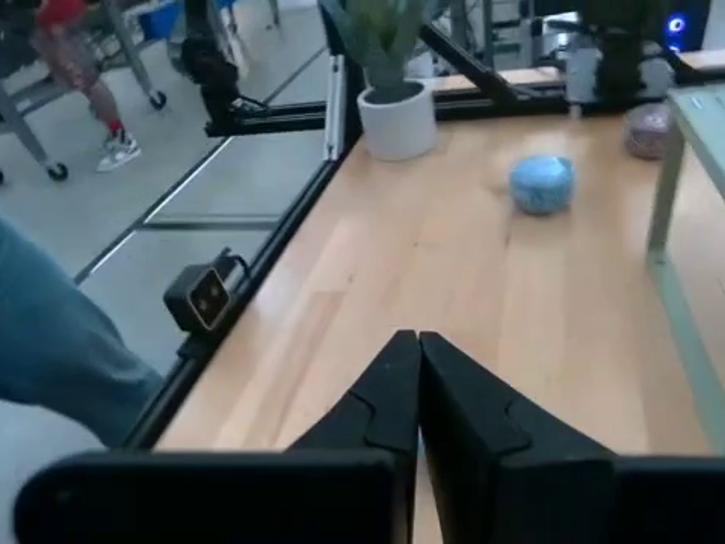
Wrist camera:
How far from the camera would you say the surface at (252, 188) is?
256.1 cm
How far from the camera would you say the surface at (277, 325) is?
43.9 cm
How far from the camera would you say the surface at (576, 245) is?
43.7 cm
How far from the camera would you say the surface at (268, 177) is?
262.3 cm
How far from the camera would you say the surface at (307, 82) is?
341.2 cm
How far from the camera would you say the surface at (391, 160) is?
64.2 cm
